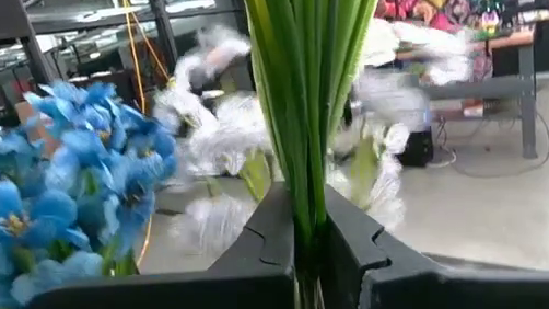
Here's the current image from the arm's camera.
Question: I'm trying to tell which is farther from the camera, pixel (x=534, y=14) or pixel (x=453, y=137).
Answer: Pixel (x=453, y=137).

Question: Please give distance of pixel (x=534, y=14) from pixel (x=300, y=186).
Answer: 3.31 m.

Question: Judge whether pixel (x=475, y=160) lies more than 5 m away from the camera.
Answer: No.

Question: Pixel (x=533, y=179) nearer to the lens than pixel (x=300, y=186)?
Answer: No.

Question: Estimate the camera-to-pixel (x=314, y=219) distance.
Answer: 0.09 m.

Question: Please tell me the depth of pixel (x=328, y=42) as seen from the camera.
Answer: 0.08 m.

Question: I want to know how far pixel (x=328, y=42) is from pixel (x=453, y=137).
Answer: 3.41 m.

